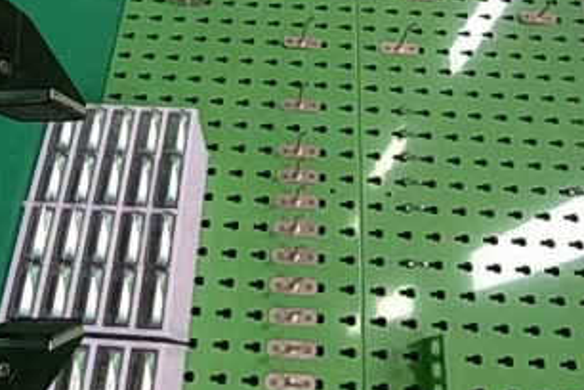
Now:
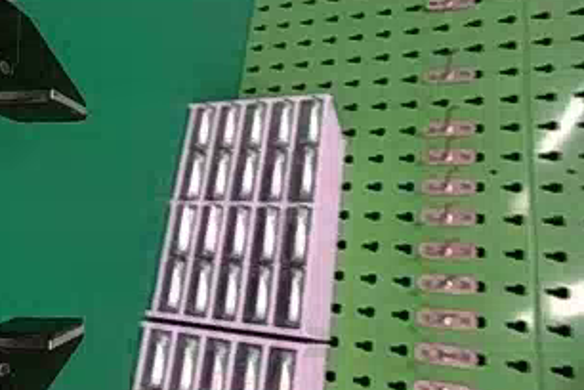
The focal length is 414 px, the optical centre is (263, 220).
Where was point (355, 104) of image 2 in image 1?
[219, 121]
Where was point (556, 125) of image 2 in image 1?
[379, 156]
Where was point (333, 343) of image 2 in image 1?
[192, 344]
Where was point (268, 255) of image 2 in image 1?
[132, 258]
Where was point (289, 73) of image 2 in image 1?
[156, 84]
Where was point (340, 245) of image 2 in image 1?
[201, 252]
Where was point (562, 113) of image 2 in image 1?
[383, 147]
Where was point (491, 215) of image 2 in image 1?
[330, 227]
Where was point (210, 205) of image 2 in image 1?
[71, 208]
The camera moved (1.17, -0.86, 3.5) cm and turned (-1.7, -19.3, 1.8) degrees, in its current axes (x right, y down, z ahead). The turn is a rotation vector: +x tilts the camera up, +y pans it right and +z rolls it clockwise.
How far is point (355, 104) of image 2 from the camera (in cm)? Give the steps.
In image 1: (219, 121)
Lens distortion: small
With the camera's turn undone = (219, 121) rotated by (1.7, 19.3, -1.8) degrees = (357, 105)
Shift in x = 357 − 355 = 2 px, too small to triangulate
Depth ≈ 72.7 cm
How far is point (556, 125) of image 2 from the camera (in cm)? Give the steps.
In image 1: (379, 156)
Lens distortion: small
With the camera's turn undone = (379, 156) rotated by (1.7, 19.3, -1.8) degrees = (551, 124)
Shift in x = 551 − 556 = -5 px, too small to triangulate
Depth ≈ 61.3 cm
